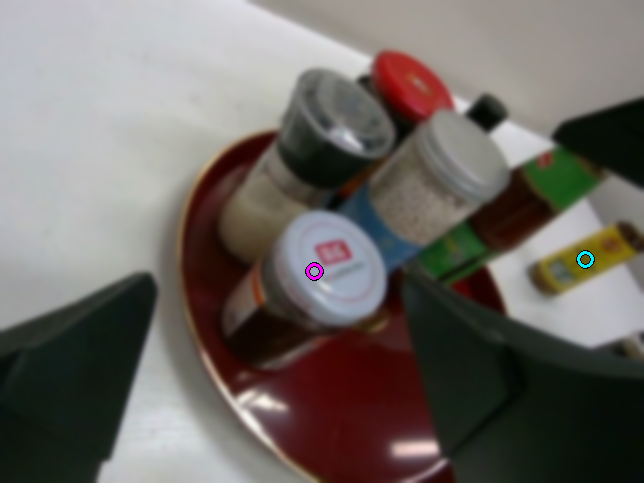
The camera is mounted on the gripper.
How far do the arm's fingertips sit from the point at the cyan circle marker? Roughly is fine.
43 centimetres

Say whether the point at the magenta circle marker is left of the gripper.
No

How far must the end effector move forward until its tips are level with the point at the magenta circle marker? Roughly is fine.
3 centimetres

